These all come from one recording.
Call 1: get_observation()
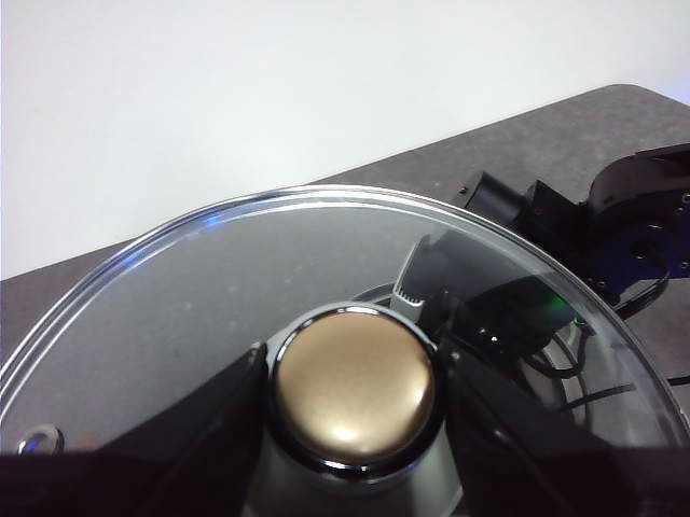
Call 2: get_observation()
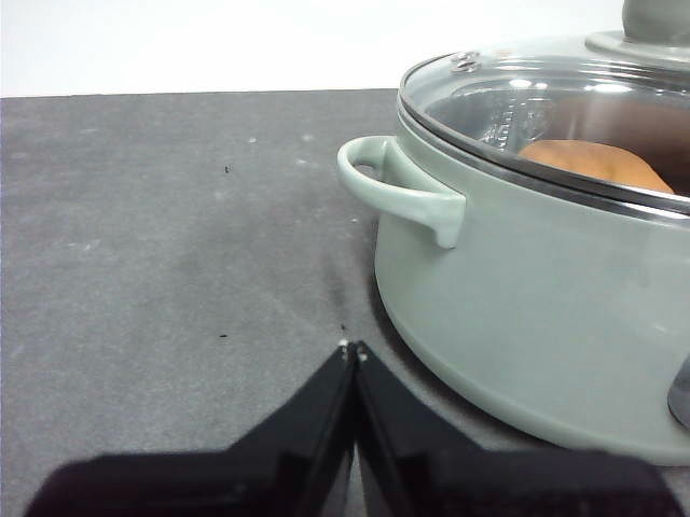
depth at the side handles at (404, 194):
193 mm
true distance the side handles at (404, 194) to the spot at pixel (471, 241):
33 mm
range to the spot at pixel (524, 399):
212 mm
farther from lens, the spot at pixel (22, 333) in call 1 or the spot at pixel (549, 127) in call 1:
The spot at pixel (549, 127) in call 1
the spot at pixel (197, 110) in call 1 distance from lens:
755 mm
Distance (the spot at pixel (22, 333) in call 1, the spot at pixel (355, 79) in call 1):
638 mm
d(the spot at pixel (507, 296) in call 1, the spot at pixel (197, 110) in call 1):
665 mm
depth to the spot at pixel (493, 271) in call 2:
195 mm
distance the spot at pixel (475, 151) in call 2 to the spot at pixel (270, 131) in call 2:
442 mm
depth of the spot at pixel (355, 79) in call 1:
826 mm
